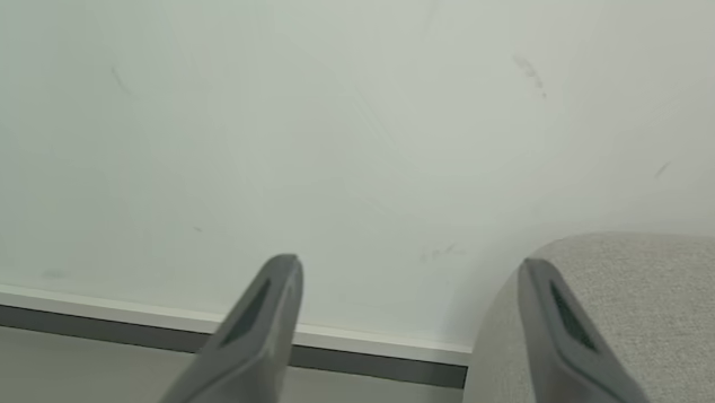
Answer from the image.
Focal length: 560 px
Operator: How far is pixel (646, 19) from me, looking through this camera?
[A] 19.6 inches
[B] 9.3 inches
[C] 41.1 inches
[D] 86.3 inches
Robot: A
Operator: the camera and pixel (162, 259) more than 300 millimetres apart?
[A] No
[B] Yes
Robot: B
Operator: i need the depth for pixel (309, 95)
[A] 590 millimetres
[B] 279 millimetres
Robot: A
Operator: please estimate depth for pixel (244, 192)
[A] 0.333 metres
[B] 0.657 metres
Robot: B
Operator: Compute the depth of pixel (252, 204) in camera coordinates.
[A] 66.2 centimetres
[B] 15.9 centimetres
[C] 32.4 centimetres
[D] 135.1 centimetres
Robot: A
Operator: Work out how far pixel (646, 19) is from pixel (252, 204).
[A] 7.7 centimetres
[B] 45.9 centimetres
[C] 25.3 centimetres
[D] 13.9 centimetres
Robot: B
